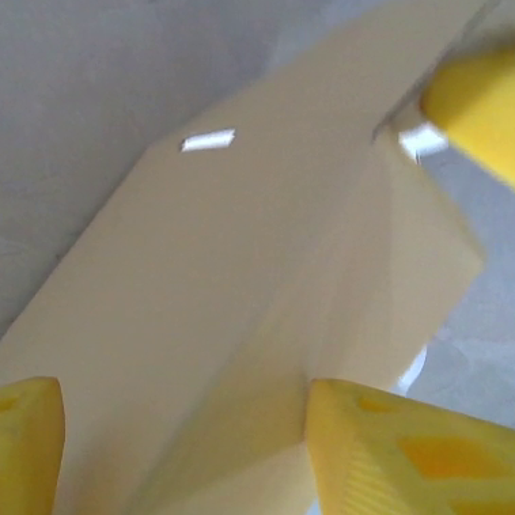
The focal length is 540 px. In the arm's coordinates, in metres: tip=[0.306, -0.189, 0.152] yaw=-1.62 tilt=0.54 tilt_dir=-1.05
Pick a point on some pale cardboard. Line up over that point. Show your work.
Pale cardboard: pixel (194, 332)
Going straight down, the gripper lands at: (184, 405)
Gap right in the picture ~ 0.009 m
Gap up in the picture ~ 0.007 m
Picture right, in the arm's axes = (cos(yaw), sin(yaw)) = (cos(-1.62), sin(-1.62)) = (-0.049, -0.999)
Picture up, in the arm's axes = (-sin(yaw), cos(yaw)) = (0.999, -0.049)
Move = gap right * picture right + gap up * picture up = 0.009 * (-0.049, -0.999) + 0.007 * (0.999, -0.049) = (0.007, -0.009) m
Goal = tip + move = (0.306, -0.189) + (0.007, -0.009) = (0.313, -0.198) m
Distance to move = sqrt(0.007**2 + (-0.009)**2) = 0.011 m
Lined up before the move (within 0.02 m)? 0.011 < 0.02, so yes
